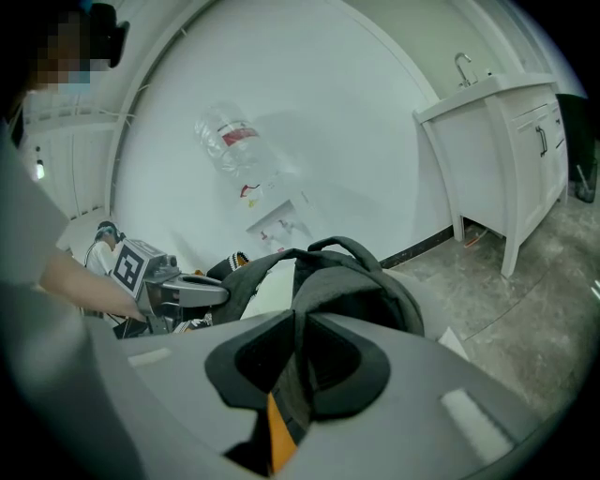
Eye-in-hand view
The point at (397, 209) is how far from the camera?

Around 70.8cm.

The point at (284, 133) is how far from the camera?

Around 65.0cm.

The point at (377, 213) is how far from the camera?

Around 74.4cm.

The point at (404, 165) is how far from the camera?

Around 59.8cm.

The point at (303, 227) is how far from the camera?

Around 55.0cm.

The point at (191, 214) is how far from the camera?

Around 100.1cm.

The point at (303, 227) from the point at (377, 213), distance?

Around 48.3cm.

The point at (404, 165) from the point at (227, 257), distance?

Around 138.5cm.

